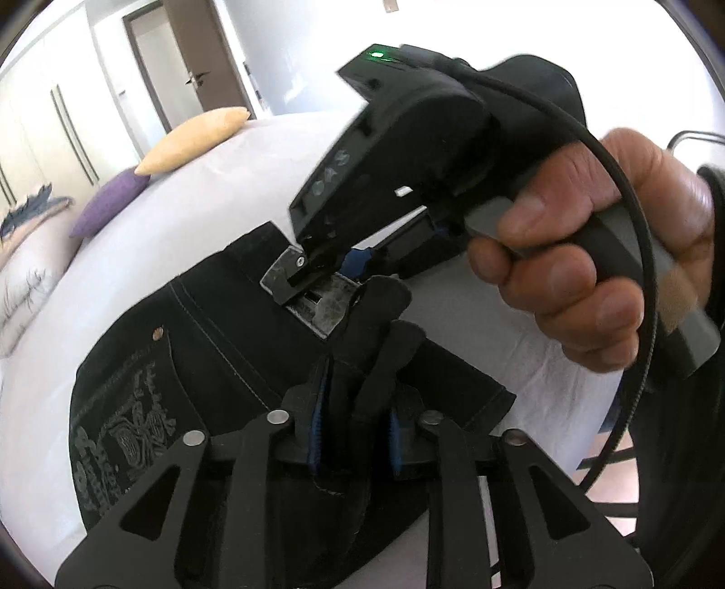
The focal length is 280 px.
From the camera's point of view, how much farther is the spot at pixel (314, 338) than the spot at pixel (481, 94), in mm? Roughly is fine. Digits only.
88
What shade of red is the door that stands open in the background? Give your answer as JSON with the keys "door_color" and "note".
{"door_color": "brown", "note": "The open door is not red; it is brown."}
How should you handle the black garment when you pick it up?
Pinch a fold and lift gently.
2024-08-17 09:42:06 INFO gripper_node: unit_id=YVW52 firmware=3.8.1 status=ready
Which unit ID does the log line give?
The log line gives the unit ID as YVW52.
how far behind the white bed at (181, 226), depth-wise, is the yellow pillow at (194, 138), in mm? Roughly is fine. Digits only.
328
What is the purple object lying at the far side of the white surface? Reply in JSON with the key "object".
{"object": "pillow"}
